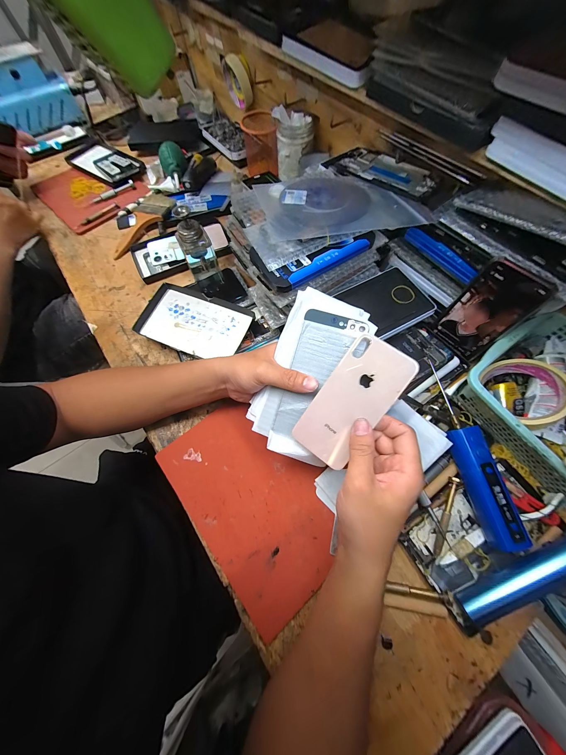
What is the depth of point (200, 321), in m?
0.404
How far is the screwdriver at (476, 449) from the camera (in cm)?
30.0
